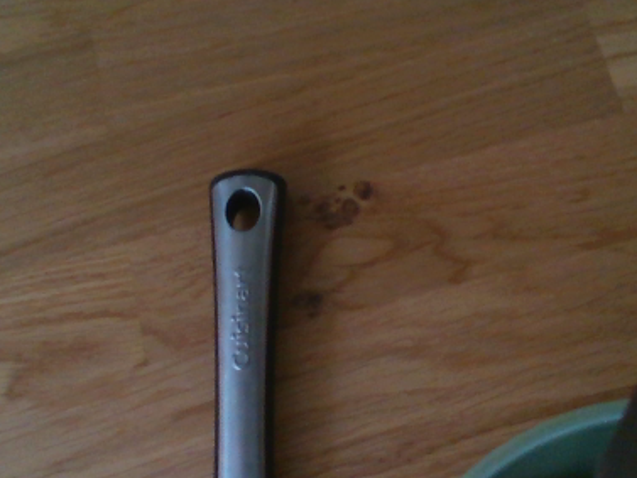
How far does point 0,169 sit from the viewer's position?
16.33 inches

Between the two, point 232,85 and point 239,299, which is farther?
point 232,85

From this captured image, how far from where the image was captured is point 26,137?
0.418 m

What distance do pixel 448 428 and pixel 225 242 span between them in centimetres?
10.2

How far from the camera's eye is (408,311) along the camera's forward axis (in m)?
0.376

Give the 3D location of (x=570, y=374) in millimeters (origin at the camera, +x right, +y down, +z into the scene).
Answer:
(88, 47, 362)

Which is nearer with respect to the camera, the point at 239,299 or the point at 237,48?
the point at 239,299

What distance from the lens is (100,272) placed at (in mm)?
395

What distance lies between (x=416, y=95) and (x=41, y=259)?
0.161 meters

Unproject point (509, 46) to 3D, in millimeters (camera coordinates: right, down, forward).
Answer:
(76, -77, 407)

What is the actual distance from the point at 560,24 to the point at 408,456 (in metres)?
0.180

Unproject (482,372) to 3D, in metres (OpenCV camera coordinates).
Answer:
(0.058, 0.047, 0.366)

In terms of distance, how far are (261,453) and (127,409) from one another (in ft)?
0.193

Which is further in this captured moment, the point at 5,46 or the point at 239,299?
the point at 5,46

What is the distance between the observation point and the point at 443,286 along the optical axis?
1.238 ft

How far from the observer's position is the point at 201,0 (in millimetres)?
431

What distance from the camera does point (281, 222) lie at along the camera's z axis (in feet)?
1.229

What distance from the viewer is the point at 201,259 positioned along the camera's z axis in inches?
15.42

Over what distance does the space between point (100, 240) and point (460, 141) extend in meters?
0.145

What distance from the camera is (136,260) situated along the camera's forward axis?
1.295ft
